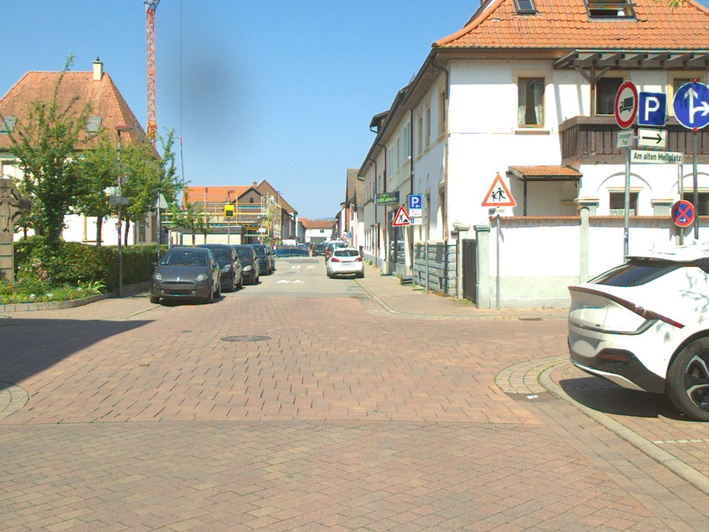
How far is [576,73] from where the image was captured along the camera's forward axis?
2279 cm

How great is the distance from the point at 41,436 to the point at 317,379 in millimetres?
3474

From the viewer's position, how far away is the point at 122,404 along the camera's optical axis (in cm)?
793

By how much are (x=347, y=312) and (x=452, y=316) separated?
105 inches

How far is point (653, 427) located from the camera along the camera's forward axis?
22.7 feet

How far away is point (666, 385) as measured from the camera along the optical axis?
25.2ft

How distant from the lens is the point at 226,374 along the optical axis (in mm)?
9610

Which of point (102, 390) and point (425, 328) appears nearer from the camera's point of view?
point (102, 390)

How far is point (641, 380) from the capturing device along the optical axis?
7.25 m

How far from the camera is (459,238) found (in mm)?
21746

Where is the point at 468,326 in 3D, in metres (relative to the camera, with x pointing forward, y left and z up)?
(14.72, -2.10, -1.06)

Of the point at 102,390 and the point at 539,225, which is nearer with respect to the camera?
the point at 102,390

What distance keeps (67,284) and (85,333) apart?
8.00m

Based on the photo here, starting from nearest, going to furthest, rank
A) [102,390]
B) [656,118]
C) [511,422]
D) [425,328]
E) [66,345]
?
[511,422] < [102,390] < [656,118] < [66,345] < [425,328]

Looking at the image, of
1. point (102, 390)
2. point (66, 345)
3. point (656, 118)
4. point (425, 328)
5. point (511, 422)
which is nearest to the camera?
point (511, 422)

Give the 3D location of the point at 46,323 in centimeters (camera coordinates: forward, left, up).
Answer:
(1661, 642, -115)

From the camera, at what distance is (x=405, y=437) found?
645 centimetres

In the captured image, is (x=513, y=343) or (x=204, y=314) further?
(x=204, y=314)

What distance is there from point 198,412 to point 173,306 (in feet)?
46.7

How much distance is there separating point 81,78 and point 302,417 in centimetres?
5807

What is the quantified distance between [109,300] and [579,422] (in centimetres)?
1693

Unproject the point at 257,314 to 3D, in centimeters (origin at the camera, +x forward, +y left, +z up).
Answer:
(1796, 219, -104)

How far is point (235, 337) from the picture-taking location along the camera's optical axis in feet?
41.7
